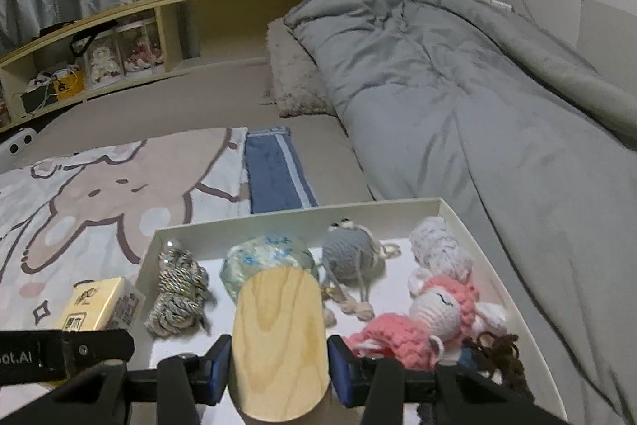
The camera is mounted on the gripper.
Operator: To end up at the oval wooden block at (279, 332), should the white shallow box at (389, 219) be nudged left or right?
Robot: left
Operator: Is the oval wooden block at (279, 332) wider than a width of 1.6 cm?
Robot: yes
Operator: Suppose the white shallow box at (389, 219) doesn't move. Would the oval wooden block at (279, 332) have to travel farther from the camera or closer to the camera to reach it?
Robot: farther
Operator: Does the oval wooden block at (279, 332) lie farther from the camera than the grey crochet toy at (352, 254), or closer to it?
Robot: closer
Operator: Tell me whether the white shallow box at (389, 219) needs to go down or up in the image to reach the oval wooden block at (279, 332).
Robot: down
